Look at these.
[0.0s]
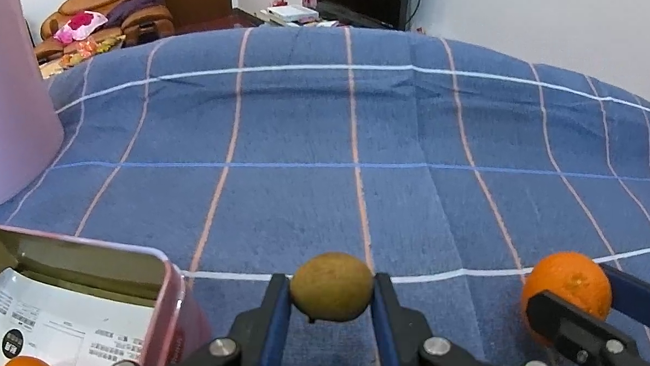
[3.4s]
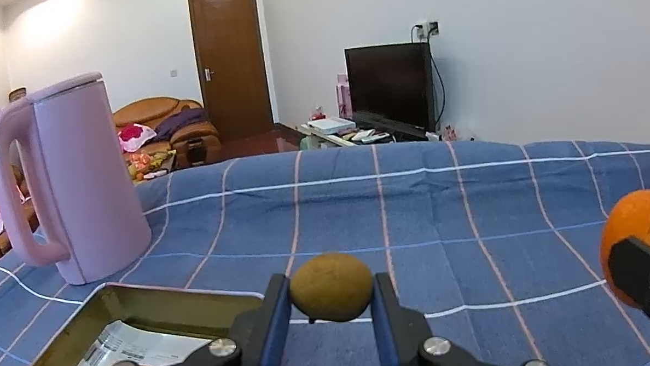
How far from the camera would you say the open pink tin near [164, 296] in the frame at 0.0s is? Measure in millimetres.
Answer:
100 millimeters
